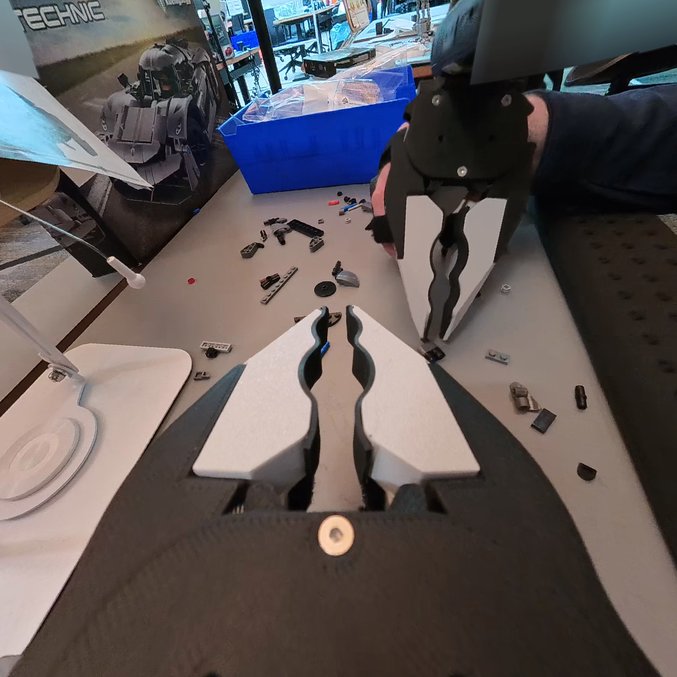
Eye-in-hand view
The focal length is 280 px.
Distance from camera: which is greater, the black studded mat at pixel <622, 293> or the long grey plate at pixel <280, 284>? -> long grey plate
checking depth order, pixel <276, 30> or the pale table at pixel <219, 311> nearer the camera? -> pale table at pixel <219, 311>
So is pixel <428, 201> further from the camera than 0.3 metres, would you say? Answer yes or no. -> No.
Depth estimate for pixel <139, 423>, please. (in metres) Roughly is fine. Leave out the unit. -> 0.24
